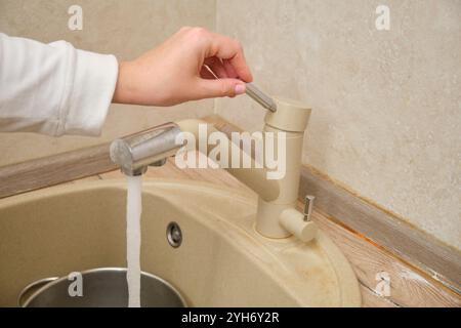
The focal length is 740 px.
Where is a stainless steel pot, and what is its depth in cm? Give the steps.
Position in the image: (100, 292)
Edge pixels: (21, 292), (178, 292)
Apparent size = 178 − 21 = 157 px
True size ≈ 21.9 cm
Distance from the camera = focal length × true size ÷ apparent size = 740 × 21.9 ÷ 157 = 103.2 cm
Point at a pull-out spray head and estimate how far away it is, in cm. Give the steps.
Position in the image: (145, 149)
Edge pixels: (114, 162), (180, 131)
Apparent size = √((180 − 114)² + (162 − 131)²) = 73 px
True size ≈ 7.7 cm
Distance from the camera = focal length × true size ÷ apparent size = 740 × 7.7 ÷ 73 = 78.1 cm
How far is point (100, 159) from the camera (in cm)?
108.7
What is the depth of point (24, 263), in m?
1.005
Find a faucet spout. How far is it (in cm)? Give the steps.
Position in the image: (251, 176)
Edge pixels: (116, 139), (298, 180)
Apparent size = √((298 − 116)² + (180 − 139)²) = 187 px
True size ≈ 21.9 cm
Distance from the camera = focal length × true size ÷ apparent size = 740 × 21.9 ÷ 187 = 86.7 cm
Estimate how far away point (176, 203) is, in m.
1.002
